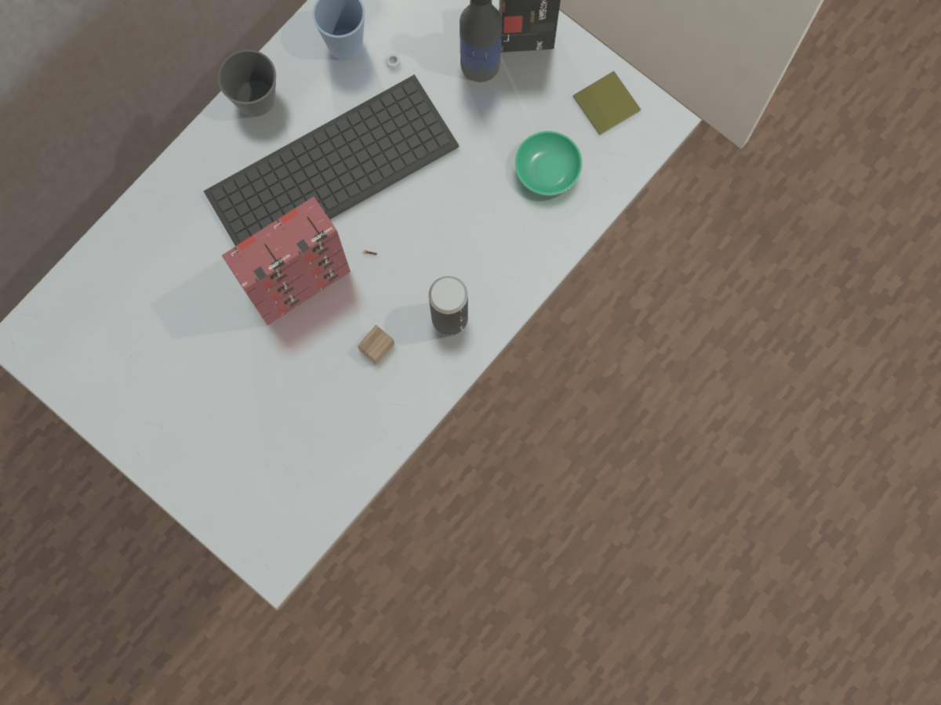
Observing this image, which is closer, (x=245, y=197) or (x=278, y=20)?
(x=245, y=197)

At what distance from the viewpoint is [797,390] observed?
8.642ft

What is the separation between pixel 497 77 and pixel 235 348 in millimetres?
563

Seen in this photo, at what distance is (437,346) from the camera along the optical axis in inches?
75.53

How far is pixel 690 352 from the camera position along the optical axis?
2651 millimetres

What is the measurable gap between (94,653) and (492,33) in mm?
1421

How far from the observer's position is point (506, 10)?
1884 millimetres

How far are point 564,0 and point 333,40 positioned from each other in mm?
960

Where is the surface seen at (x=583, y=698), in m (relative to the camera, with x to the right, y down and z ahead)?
(0.211, 0.649, 2.509)

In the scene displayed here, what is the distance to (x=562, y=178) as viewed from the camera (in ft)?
6.456

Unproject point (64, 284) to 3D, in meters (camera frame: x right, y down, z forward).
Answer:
(-0.588, -0.098, 1.940)

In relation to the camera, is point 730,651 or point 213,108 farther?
point 730,651

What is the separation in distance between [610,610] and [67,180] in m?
1.257

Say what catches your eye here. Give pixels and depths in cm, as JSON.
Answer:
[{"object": "keyboard", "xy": [336, 161], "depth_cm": 196.1}, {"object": "cup", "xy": [248, 81], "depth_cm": 200.3}]

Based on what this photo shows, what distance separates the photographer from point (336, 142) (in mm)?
1968

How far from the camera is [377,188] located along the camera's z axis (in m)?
1.956

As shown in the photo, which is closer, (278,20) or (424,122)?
(424,122)

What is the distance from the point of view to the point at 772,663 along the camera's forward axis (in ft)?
8.273
